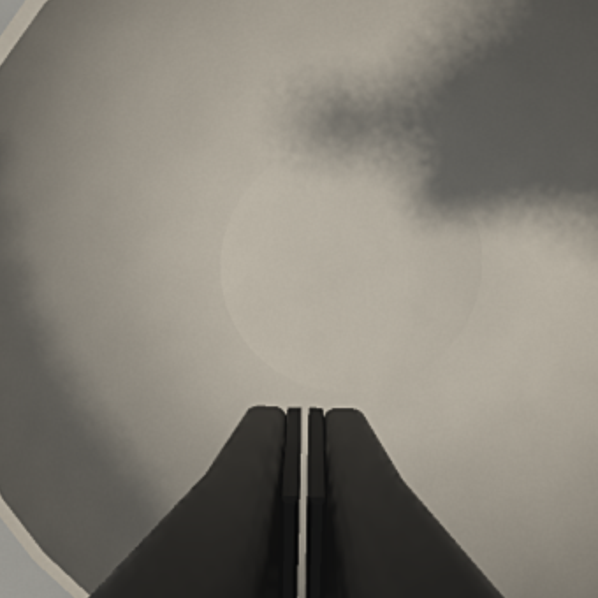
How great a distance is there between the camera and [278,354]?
18.0 cm

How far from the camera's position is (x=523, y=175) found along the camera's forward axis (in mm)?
164

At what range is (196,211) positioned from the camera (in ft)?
0.54

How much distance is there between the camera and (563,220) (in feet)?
0.54

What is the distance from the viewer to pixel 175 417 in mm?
174

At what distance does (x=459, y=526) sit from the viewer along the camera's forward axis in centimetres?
17.6

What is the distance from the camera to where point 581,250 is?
0.17m

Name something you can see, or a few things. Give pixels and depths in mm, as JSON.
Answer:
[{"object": "bowl", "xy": [375, 218], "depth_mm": 169}]

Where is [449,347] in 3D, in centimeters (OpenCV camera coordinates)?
(4.4, 1.4, 18.1)

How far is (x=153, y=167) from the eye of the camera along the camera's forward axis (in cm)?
15.6

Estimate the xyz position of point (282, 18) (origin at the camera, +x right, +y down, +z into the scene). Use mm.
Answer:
(-4, -68, 141)

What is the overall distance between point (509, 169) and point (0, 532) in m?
0.19
